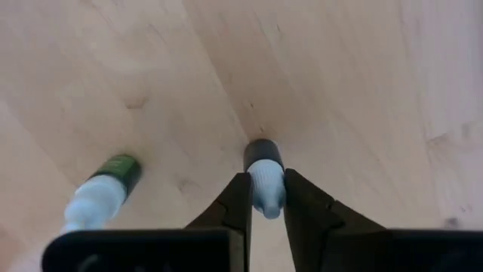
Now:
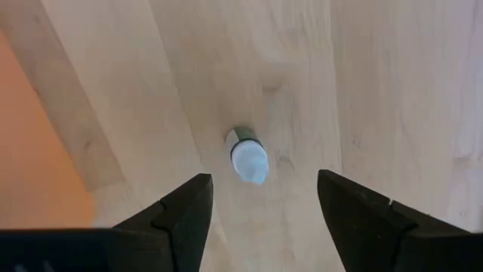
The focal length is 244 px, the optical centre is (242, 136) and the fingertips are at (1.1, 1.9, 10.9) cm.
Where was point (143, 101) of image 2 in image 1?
out of view
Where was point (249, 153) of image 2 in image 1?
[94, 188]
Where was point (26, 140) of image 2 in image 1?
out of view
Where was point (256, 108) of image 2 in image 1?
[128, 129]
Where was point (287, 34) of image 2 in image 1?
[133, 34]
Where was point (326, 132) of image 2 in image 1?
[226, 139]
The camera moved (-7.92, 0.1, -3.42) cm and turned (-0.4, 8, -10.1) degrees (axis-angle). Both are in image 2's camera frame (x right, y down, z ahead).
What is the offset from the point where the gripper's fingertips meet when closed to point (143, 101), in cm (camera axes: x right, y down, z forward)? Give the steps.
Same point in image 1: out of view, so can't triangulate
Depth by eye ~ 13.2 cm
Right of the camera = (x - centre x) * depth / focal length = (143 - 242) * 13.2 / 244 = -5.4 cm
Down from the camera = (y - centre y) * depth / focal length = (101 - 136) * 13.2 / 244 = -1.9 cm
Offset = (right, down, depth) - fingertips = (-5.4, -1.9, 13.2) - (1.1, 1.9, 10.9) = (-6.5, -3.8, 2.3) cm
Would closing now pinch that exact spot? no
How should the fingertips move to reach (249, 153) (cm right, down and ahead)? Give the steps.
Same point in image 1: (94, 188)
Lens distortion: small
With the camera's turn undone = (94, 188) rotated by (0.4, -8, 10.1) degrees = (35, 159)
Shift in x = 35 - 249 = -214 px
Pixels from centre = 35 - 242 = -207 px
Depth = (focal length * move right - pixels from centre * move ahead) / shift = (244 * (-7.92) - (-207) * (-3.42)) / (-214) = (-1932.48 - 707.94) / (-214) = -2640.42 / (-214) = 12.3 cm
Right of the camera = (x - centre x) * depth / focal length = (249 - 242) * 12.3 / 244 = 0.4 cm
Down from the camera = (y - centre y) * depth / focal length = (153 - 136) * 12.3 / 244 = 0.9 cm
Offset = (right, down, depth) - fingertips = (0.4, 0.9, 12.3) - (1.1, 1.9, 10.9) = (-0.7, -1.0, 1.4) cm
Would closing now pinch that exact spot? no
